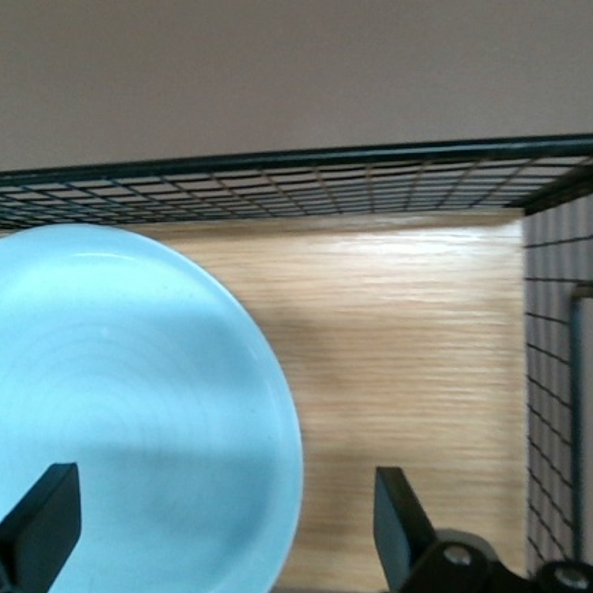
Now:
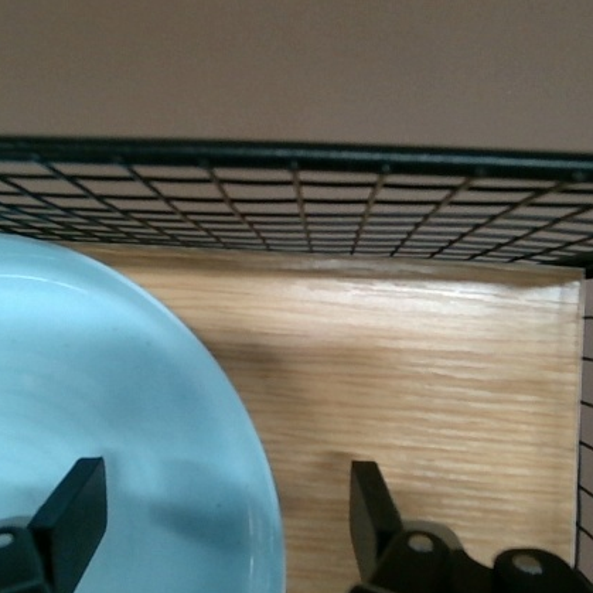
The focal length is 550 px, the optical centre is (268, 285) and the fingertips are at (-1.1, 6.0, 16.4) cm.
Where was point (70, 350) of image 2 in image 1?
[133, 305]
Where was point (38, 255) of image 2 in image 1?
[103, 237]
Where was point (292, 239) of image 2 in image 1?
[288, 207]
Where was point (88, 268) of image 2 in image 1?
[142, 244]
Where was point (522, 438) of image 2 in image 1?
[482, 344]
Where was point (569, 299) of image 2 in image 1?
[513, 233]
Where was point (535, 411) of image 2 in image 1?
[490, 322]
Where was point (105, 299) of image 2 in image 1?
[158, 267]
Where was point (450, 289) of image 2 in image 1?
[417, 234]
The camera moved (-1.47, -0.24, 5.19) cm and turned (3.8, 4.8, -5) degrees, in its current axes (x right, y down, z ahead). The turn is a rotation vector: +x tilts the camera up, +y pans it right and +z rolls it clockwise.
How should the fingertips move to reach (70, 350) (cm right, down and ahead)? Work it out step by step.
Match in image 1: (133, 305)
Lens distortion: small
Without the rotation = (133, 305) rotated by (-3.8, -4.8, 5) degrees = (79, 328)
Shift in y = 328 − 350 = -22 px
Pixels from centre = 328 − 285 = 43 px
Depth = (focal length × move down − pixels from centre × move ahead) ÷ shift = (550 × (-0.24) − 43 × 5.19) ÷ (-22) = (-132 − 223.17) ÷ (-22) = -355.17 ÷ (-22) = 16.1 cm
Right of the camera = (x − centre x) × depth ÷ focal length = (70 − 268) × 16.1 ÷ 550 = -5.8 cm
Down from the camera = (y − centre y) × depth ÷ focal length = (350 − 285) × 16.1 ÷ 550 = 1.9 cm
From the fingertips = (right, down, depth) − fingertips = (-5.8, 1.9, 16.1) − (-1.1, 6.0, 16.4) = (-4.7, -4.1, -0.3) cm
Between the fingers? no
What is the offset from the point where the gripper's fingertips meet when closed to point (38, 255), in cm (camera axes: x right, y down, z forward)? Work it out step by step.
Match in image 1: (103, 237)
Lens distortion: small
Without the rotation = (103, 237) rotated by (-3.8, -4.8, 5) degrees = (56, 256)
Shift in x = 56 − 38 = 18 px
Pixels from centre = 56 − 268 = -212 px
Depth = (focal length × move right − pixels from centre × move ahead) ÷ shift = (550 × (-1.47) − (-212) × 5.19) ÷ 18 = (-808.5 − (-1100.28)) ÷ 18 = 291.78 ÷ 18 = 16.2 cm
Right of the camera = (x − centre x) × depth ÷ focal length = (38 − 268) × 16.2 ÷ 550 = -6.8 cm
Down from the camera = (y − centre y) × depth ÷ focal length = (255 − 285) × 16.2 ÷ 550 = -0.9 cm
From the fingertips = (right, down, depth) − fingertips = (-6.8, -0.9, 16.2) − (-1.1, 6.0, 16.4) = (-5.7, -6.9, -0.2) cm
Between the fingers? no
